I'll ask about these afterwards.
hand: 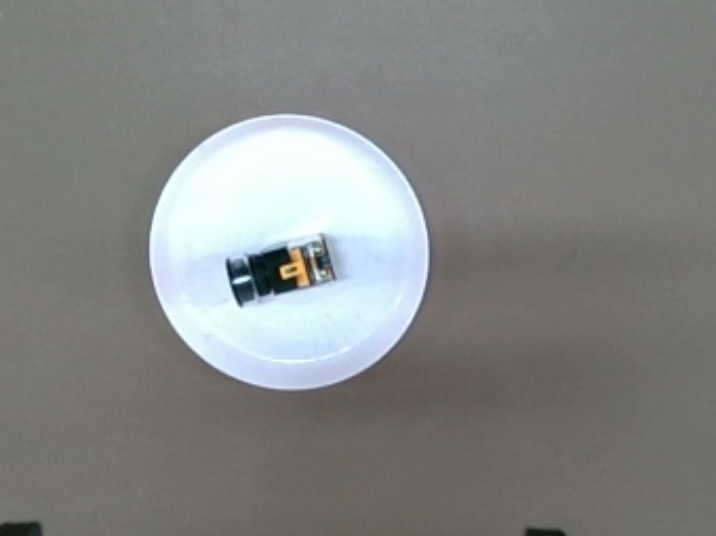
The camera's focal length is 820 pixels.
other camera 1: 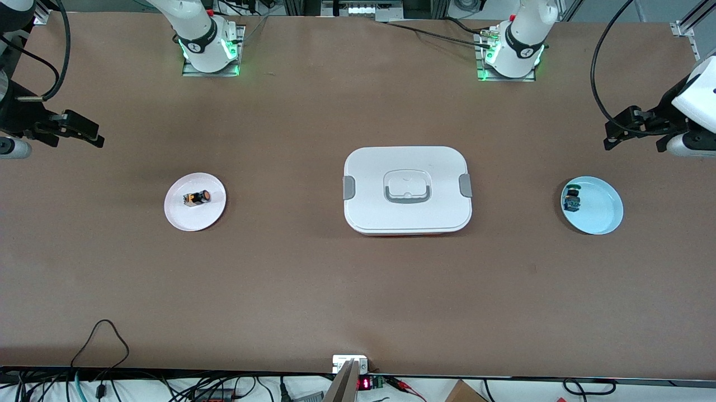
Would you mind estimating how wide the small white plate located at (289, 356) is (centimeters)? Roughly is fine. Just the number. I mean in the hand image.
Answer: 19
